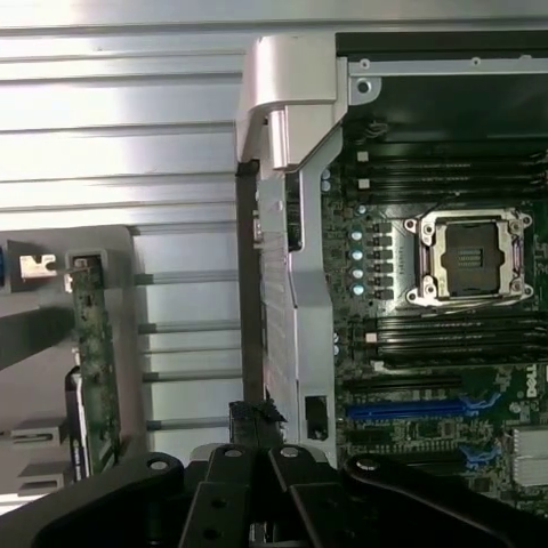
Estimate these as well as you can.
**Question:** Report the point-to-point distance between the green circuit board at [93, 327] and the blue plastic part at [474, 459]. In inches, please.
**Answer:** 12.1

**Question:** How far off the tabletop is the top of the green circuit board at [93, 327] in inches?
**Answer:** 3.2

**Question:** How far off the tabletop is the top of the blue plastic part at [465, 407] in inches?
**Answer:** 1.2

